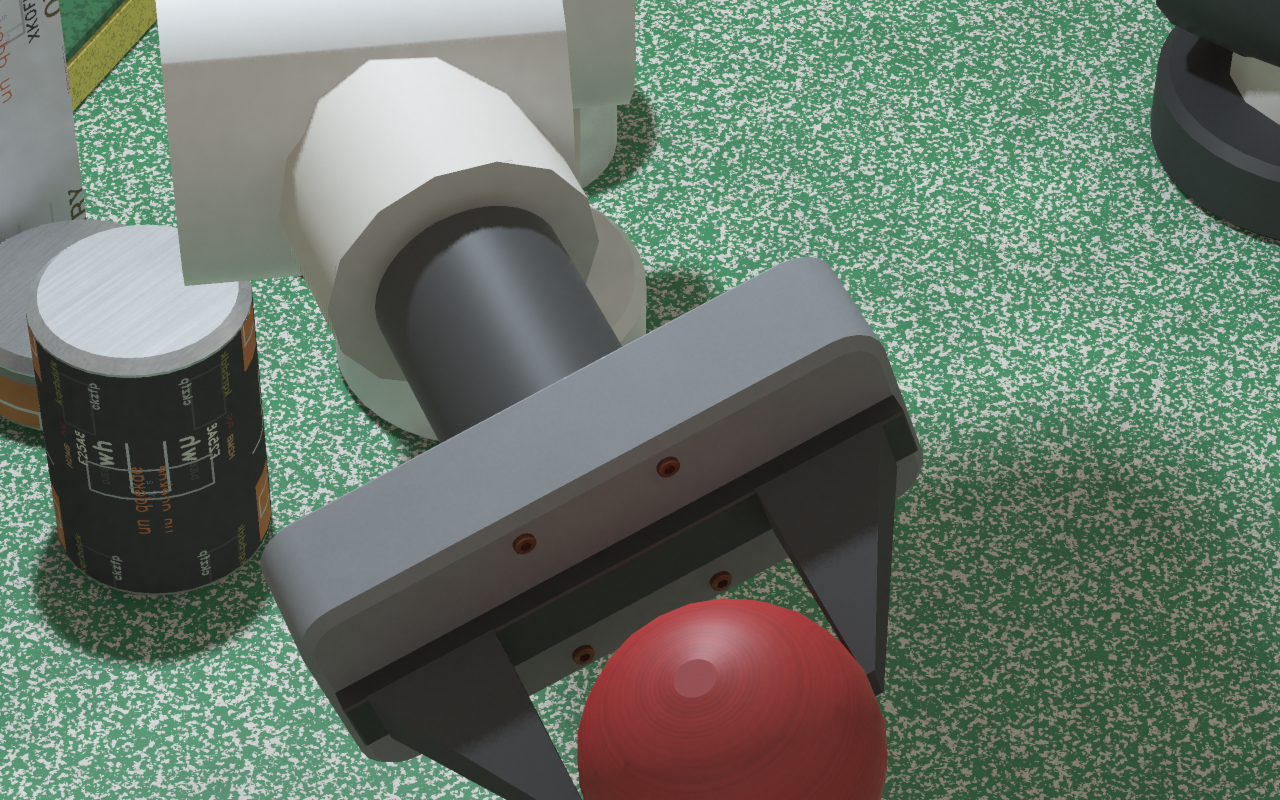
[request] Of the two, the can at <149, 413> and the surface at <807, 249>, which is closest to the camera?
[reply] the can at <149, 413>
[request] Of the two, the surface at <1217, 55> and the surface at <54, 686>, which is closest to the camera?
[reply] the surface at <54, 686>
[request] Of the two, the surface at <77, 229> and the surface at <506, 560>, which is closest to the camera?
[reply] the surface at <506, 560>
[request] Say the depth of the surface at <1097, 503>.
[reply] 4.3 ft
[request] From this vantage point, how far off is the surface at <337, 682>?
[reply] 2.5 ft
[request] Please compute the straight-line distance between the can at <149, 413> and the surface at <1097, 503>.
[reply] 1.1 ft
